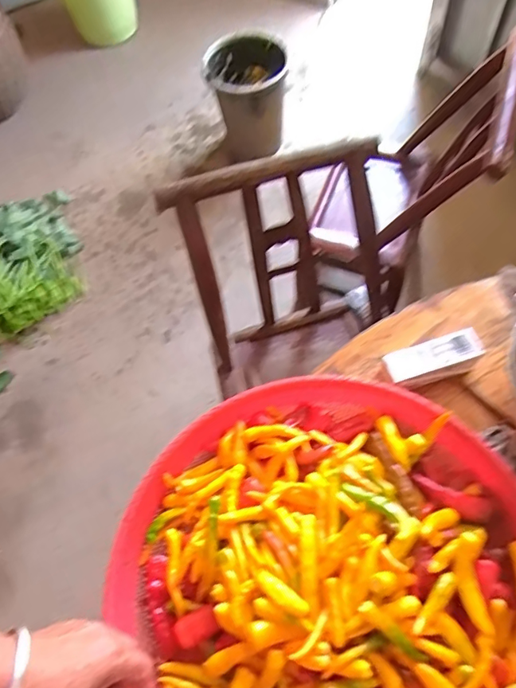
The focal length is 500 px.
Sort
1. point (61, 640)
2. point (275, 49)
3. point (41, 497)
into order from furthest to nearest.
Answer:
point (275, 49) > point (41, 497) > point (61, 640)

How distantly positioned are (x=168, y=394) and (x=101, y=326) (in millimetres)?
300

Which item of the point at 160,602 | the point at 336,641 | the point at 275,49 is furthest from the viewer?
the point at 275,49

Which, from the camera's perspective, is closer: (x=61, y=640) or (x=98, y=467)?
(x=61, y=640)

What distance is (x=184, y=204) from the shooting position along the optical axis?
2.798ft

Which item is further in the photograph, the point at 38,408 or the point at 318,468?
the point at 38,408

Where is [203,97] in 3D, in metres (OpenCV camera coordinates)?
(-0.210, -0.949, 1.939)

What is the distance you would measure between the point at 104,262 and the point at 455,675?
4.699 feet

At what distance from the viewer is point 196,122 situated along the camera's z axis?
191.1 centimetres

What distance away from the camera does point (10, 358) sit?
1446 millimetres

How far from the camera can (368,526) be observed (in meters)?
0.526

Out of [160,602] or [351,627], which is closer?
[351,627]

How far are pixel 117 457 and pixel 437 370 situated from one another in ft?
3.099

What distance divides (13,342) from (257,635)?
1.245 metres

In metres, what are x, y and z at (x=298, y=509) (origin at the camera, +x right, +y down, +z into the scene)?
(0.044, 0.180, 0.549)

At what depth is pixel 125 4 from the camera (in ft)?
6.822

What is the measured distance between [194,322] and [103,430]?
1.288ft

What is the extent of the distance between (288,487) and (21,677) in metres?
0.300

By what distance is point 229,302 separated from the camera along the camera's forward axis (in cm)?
147.2

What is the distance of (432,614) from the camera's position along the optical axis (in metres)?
0.497

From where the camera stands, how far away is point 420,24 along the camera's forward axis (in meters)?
2.208

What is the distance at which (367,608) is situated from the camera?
0.484 meters

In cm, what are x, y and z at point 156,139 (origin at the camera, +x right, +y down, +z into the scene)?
(-37.3, -75.0, 184.8)
